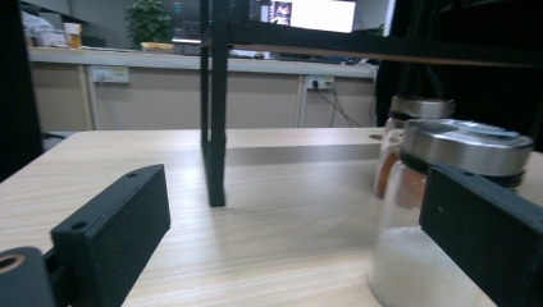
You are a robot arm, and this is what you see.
The range from the camera to the surface at (104, 65) is 1.3 m.
The estimated distance from the surface at (400, 31) to the surface at (274, 78) is 0.7 m.
The surface at (363, 13) has a depth from the camera of 4.9 m.
The z-distance from the camera to the surface at (310, 74) is 1.5 m.
In this image, the depth of the surface at (295, 119) is roughly 1.6 m.
Measured from the camera, the surface at (95, 111) is 1.4 m away.
The surface at (400, 31) sits 1.4 m from the camera.
The surface at (274, 78) is at a depth of 1.5 m.
